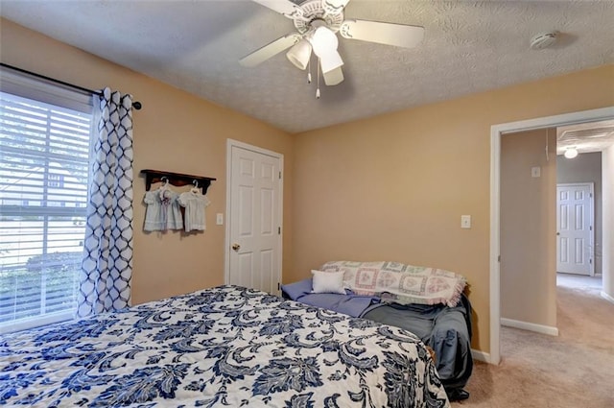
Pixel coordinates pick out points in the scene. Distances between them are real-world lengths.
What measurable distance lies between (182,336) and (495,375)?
240cm

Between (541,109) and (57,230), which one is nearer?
(57,230)

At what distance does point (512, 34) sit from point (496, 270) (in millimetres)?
1811

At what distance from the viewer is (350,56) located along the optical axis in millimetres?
2018

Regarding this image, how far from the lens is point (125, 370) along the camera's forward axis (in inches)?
40.1

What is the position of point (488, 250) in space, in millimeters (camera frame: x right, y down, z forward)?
(1604, 406, 2527)

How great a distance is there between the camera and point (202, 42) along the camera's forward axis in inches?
74.6

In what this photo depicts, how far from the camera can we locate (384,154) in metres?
3.16

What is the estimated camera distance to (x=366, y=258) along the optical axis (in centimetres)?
323

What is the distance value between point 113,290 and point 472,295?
2.93 m

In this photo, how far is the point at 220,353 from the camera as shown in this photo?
1144mm

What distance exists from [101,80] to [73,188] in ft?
2.70

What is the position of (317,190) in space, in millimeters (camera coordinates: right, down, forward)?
(130, -173, 3686)

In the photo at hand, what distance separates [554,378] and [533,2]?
8.58 ft

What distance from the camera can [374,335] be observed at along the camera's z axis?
1296 millimetres

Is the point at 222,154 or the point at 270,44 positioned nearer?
the point at 270,44

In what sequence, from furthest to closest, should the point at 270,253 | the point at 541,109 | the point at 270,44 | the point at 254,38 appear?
the point at 270,253 → the point at 541,109 → the point at 254,38 → the point at 270,44

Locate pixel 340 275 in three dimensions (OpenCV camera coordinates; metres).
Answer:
(0.34, 0.72, 2.92)

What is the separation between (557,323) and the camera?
11.1 feet

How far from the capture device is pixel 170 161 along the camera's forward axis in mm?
2549

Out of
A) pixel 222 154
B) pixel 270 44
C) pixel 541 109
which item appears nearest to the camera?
pixel 270 44

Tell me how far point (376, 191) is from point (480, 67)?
1.47 m
